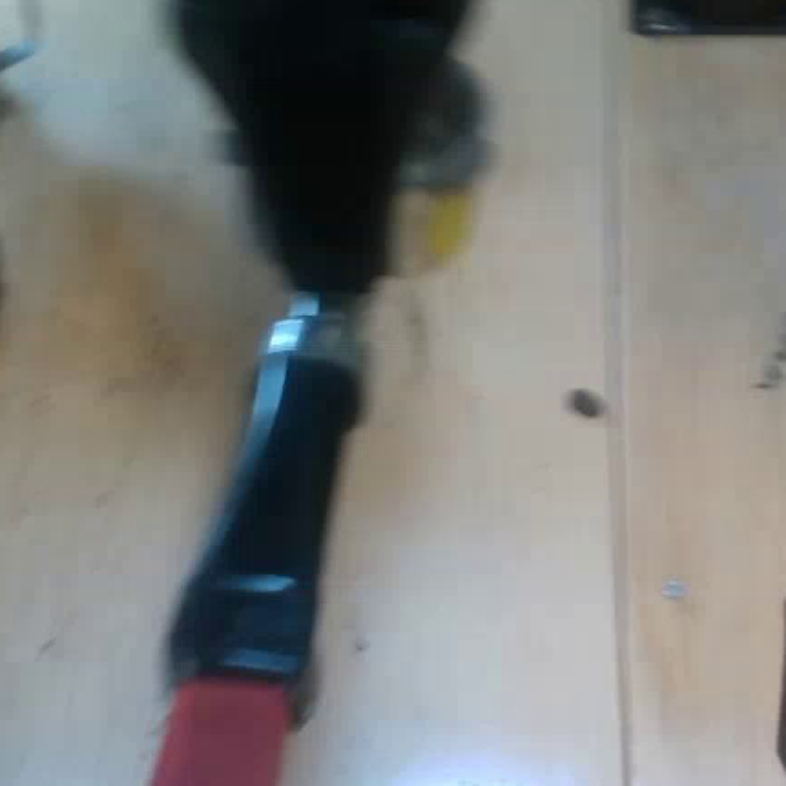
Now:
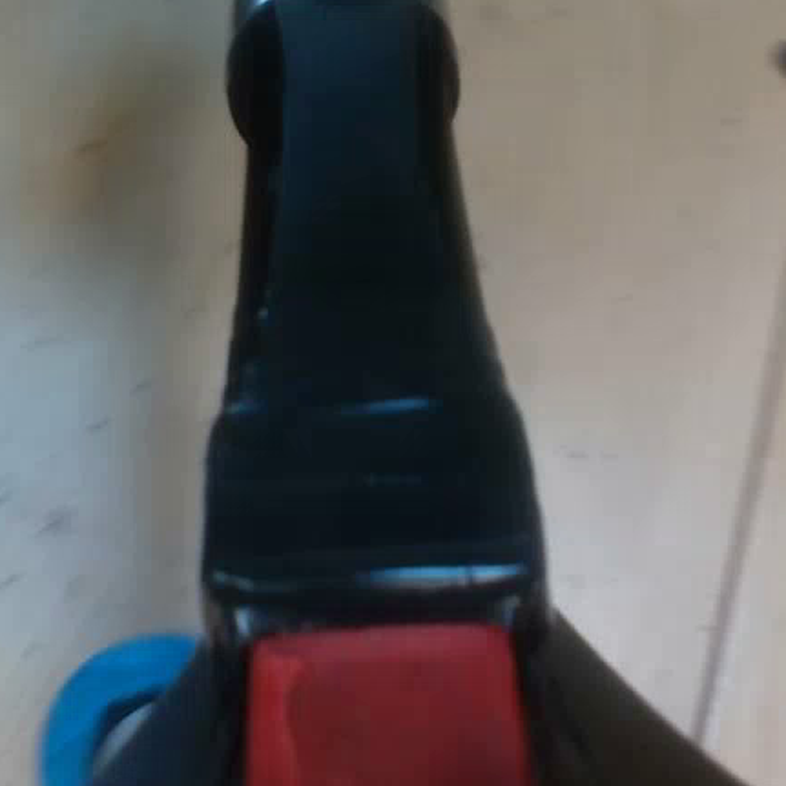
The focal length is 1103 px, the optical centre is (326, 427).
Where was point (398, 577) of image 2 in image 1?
moved
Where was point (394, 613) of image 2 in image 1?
moved
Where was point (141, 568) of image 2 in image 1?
out of view
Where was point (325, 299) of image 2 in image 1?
moved
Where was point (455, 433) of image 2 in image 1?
moved
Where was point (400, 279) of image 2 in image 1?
moved
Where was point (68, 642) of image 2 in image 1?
out of view
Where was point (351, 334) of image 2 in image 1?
moved
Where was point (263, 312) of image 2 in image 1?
moved
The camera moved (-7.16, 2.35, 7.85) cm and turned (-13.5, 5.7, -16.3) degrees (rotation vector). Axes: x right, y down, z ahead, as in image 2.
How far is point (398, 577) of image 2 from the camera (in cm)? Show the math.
Same point in image 1: it moved, so can't triangulate
Depth ≈ 8.6 cm
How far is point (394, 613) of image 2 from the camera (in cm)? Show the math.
Same point in image 1: it moved, so can't triangulate
Depth ≈ 8.6 cm
